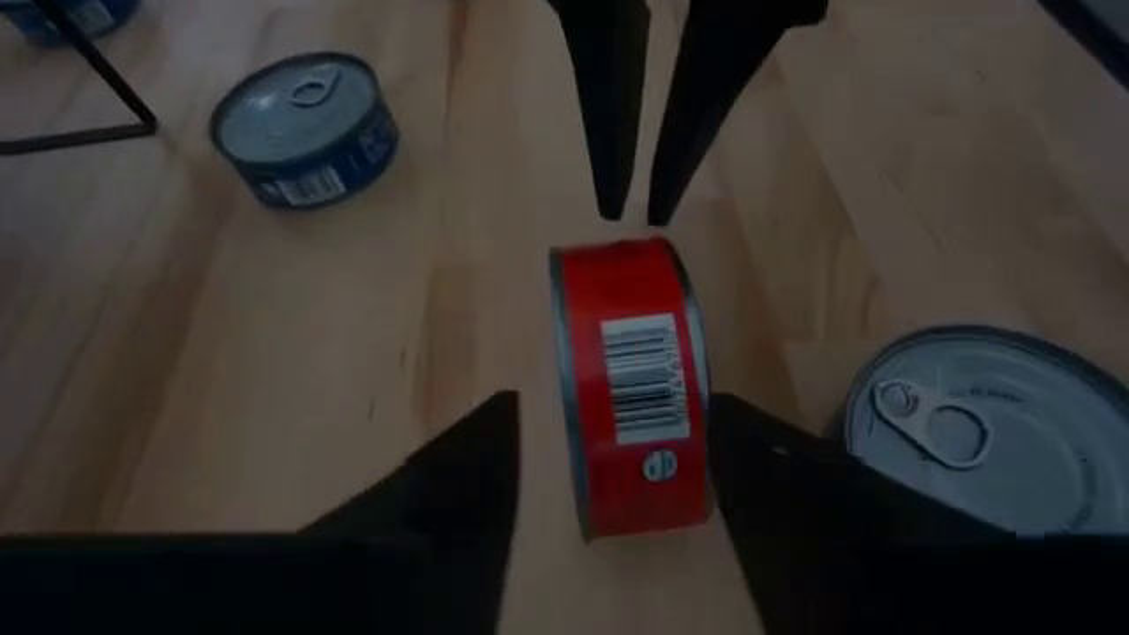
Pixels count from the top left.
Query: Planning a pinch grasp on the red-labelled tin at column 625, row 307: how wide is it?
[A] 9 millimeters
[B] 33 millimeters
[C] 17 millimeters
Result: B
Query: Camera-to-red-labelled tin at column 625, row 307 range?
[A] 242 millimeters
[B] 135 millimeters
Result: B
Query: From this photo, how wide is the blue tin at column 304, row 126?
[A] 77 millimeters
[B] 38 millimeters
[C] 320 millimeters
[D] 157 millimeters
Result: A
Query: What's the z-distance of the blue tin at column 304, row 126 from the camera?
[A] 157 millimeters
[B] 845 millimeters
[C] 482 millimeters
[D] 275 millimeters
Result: D
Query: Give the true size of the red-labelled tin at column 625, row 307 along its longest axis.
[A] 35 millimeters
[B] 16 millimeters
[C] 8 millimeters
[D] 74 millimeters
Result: D
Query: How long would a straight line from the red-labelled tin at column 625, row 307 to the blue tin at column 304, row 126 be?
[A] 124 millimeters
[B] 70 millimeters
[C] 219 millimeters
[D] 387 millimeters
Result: C
